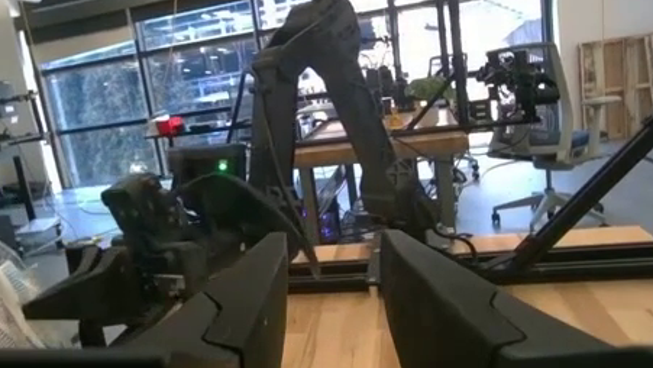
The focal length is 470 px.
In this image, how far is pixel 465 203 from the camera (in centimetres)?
345.5

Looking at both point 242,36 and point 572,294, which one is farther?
point 242,36

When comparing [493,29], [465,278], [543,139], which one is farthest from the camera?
[493,29]

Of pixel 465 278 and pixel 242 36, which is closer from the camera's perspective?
pixel 465 278

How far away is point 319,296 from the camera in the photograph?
69.1cm

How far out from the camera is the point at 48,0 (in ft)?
14.97

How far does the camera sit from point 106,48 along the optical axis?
15.096 ft

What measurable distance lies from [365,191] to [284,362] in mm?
245

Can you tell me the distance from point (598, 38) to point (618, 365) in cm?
458.4

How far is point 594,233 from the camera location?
2.466ft

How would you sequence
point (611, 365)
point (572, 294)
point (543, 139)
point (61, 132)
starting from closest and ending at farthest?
1. point (611, 365)
2. point (572, 294)
3. point (543, 139)
4. point (61, 132)

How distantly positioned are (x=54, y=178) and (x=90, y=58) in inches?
53.27

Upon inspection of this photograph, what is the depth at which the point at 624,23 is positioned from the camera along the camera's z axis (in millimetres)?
3840

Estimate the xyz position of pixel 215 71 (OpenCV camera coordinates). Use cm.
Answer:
(-110.1, -110.5, 450.3)

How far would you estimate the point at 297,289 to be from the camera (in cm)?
71.1

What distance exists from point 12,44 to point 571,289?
551.6cm

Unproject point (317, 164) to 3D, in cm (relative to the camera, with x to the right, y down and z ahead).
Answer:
(-3.9, -8.1, 190.4)

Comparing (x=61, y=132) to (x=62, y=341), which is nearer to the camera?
(x=62, y=341)

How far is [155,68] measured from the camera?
4.58 metres

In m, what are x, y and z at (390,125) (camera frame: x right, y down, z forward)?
(0.276, -0.261, 2.086)

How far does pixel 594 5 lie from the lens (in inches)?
151.14

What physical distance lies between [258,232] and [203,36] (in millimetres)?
4379

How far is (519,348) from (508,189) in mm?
3806
